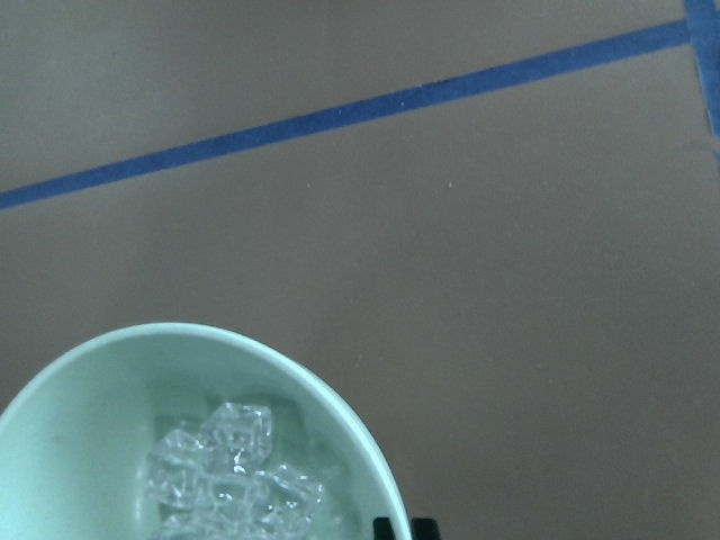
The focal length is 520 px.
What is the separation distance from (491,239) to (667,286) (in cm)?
6.4

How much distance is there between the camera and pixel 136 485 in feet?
0.673

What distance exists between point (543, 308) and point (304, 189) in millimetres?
112

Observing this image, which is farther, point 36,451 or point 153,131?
point 153,131

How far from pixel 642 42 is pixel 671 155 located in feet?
0.151

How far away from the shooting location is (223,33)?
0.833 feet

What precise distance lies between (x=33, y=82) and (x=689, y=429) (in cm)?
35.5

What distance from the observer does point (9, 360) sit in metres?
0.266

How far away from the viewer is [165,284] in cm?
24.8

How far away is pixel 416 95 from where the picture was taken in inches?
8.67

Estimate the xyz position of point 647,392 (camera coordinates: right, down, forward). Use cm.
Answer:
(10.1, 4.4, 18.2)

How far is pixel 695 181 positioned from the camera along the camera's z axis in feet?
0.603

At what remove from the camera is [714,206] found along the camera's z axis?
0.180m

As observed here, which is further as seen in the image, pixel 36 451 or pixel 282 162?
pixel 282 162

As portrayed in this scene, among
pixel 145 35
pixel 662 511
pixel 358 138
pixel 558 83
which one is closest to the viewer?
pixel 662 511

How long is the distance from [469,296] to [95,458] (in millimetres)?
158

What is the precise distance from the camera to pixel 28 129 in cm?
28.8

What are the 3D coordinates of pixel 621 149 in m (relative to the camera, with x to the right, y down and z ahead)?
(0.097, -0.044, 0.193)

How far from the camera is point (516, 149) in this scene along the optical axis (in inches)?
8.06

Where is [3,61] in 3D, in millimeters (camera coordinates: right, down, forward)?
(-206, -120, 298)

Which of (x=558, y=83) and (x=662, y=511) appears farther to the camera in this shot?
(x=558, y=83)

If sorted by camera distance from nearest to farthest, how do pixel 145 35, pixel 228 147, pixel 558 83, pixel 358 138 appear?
pixel 558 83
pixel 358 138
pixel 228 147
pixel 145 35

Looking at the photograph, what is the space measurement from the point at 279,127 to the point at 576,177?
0.129 metres
